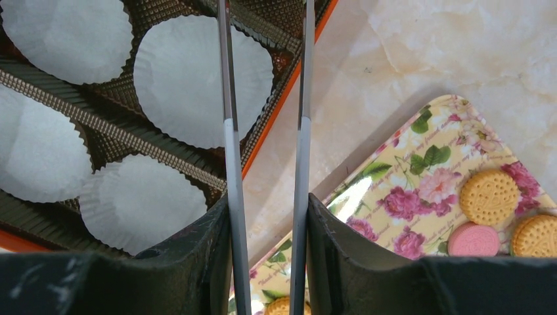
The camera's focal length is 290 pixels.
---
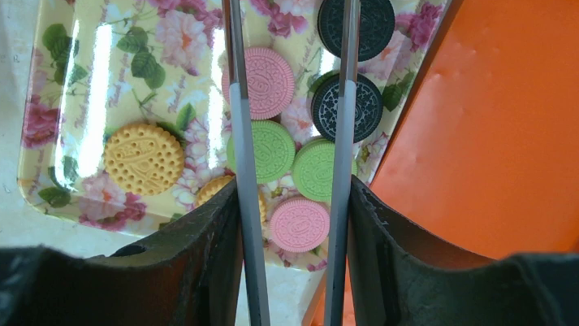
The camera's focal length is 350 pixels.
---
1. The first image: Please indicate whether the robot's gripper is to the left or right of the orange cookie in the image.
left
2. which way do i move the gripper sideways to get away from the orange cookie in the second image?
right
